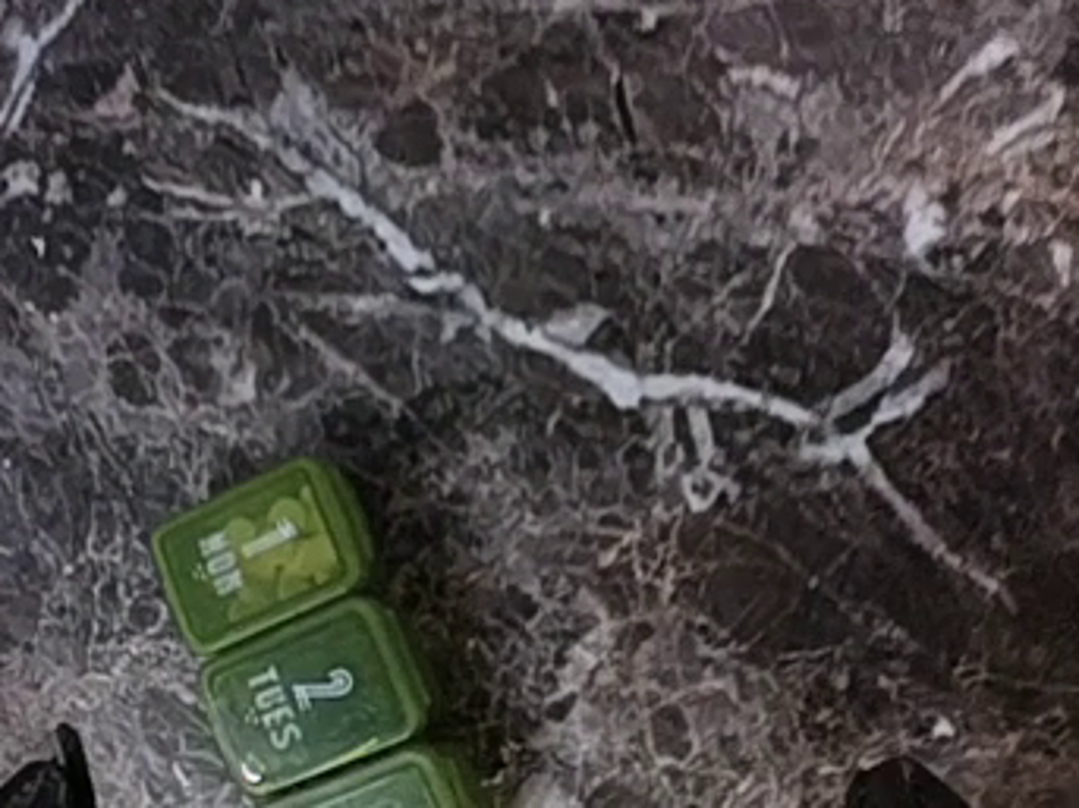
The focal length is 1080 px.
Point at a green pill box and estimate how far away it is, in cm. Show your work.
Pixel: (275, 548)
Endpoints: (233, 488), (291, 614)
Apparent size = √((291 - 233)² + (614 - 488)²) = 139 px
Real size ≈ 2.7 cm
Distance = focal length × real size / apparent size = 1080 × 2.7 / 139 = 21.0 cm
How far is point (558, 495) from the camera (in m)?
0.211
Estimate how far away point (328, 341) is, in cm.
23.4
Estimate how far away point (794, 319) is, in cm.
20.9
